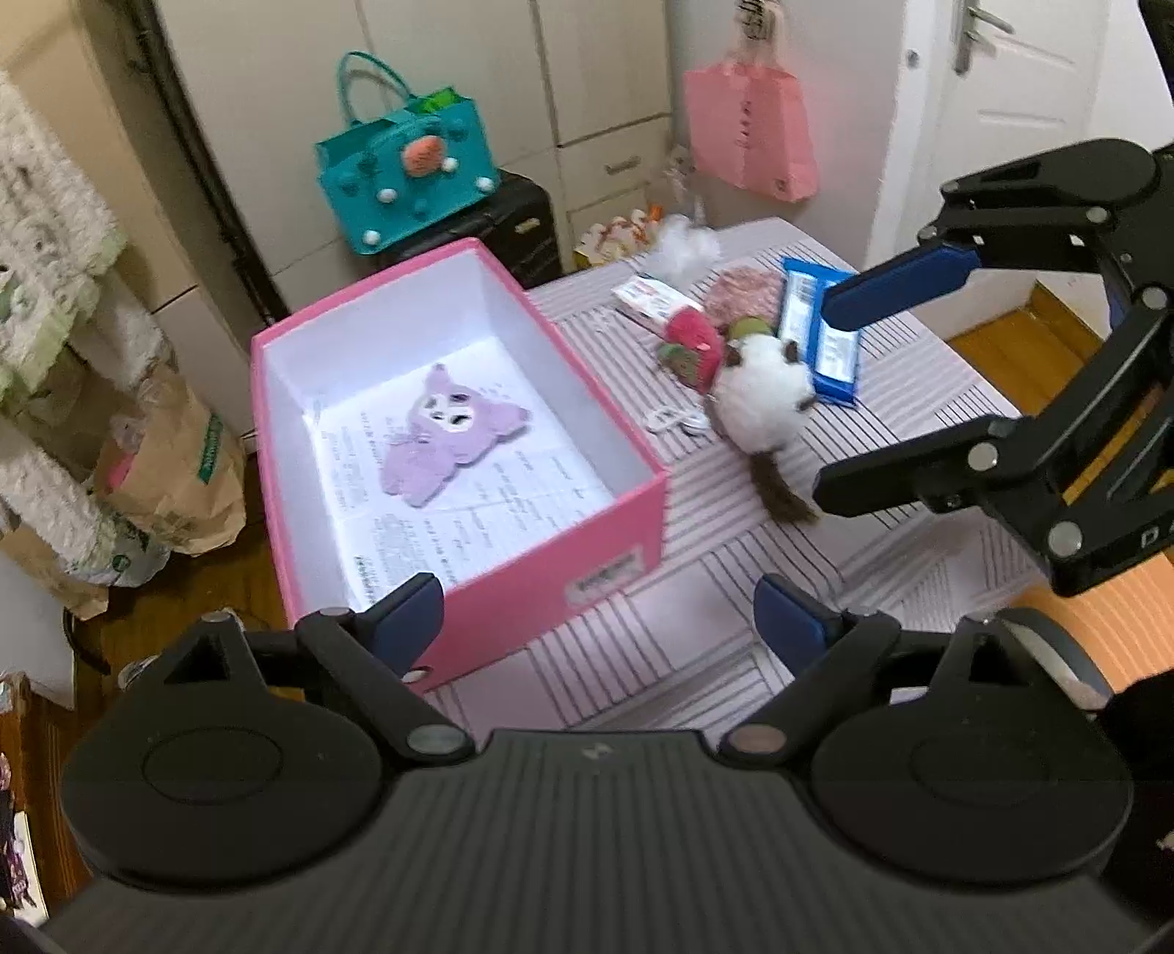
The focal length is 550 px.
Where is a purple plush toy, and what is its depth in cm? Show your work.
Location: (454, 422)
Opposite edges: (418, 506), (479, 394)
Size in the image = sqrt((479 - 418)^2 + (506 - 394)^2) = 128 px
Physical size ≈ 9.7 cm
Depth = focal length * physical size / size in the image = 550 * 9.7 / 128 = 41.7 cm
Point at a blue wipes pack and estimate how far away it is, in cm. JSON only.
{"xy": [829, 352], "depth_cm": 42.8}
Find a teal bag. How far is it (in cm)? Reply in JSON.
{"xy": [401, 170], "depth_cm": 80.3}
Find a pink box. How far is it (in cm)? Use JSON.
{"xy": [381, 332], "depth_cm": 44.1}
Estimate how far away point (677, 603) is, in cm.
33.8
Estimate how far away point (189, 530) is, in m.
0.899
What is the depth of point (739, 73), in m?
0.903
